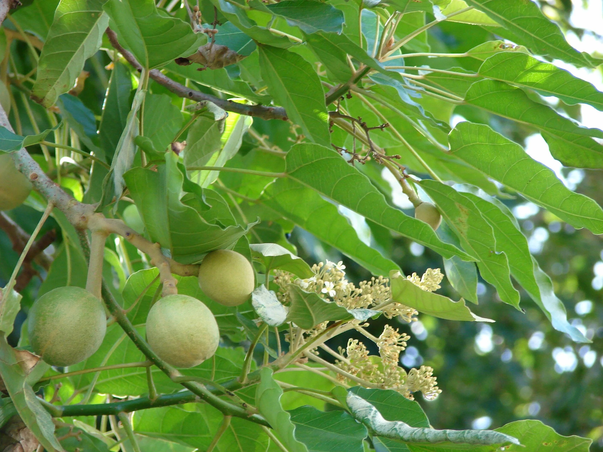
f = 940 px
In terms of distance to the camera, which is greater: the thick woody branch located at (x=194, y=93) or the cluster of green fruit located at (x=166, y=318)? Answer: The thick woody branch
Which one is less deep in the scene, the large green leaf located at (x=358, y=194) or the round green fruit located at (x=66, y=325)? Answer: The round green fruit
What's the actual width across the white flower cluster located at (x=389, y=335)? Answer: About 13.5 cm
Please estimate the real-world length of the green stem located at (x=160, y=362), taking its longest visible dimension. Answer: About 17.7 cm
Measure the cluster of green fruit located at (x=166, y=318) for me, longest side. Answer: About 14.0 cm
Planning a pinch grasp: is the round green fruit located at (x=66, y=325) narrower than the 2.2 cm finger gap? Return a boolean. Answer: False
